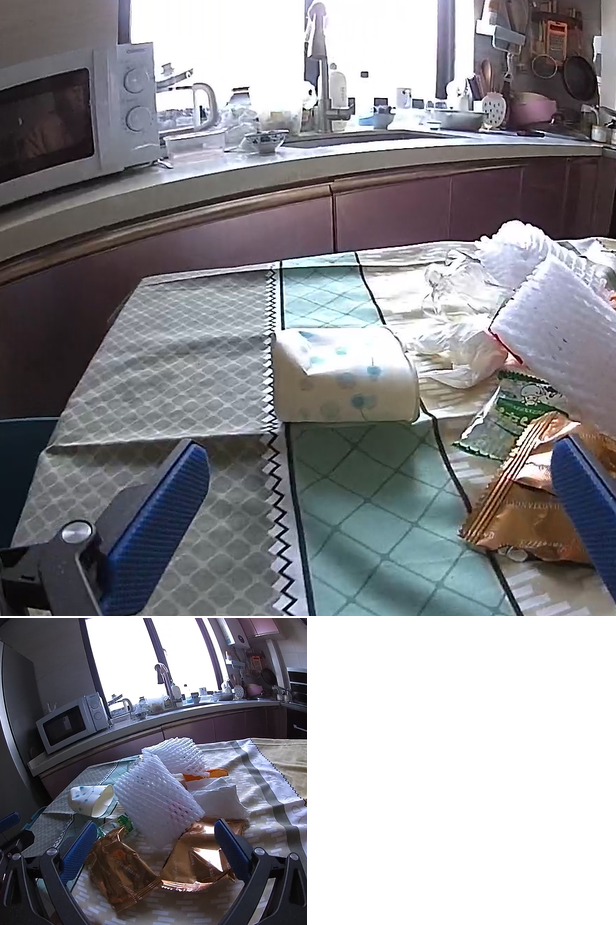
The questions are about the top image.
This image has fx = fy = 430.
Question: Find the distance between the desk @ (178, 357) and the paper cup @ (343, 378).
A. 15 millimetres
B. 156 millimetres
C. 72 millimetres
D. 33 millimetres
Answer: B

Question: Is the distance from the camera to the desk @ (178, 357) smaller than the distance from the camera to the point at (450, 27)?
A. Yes
B. No
Answer: A

Question: Need depth of the point at (610, 564) from the camera.
A. 61 millimetres
B. 35 millimetres
Answer: A

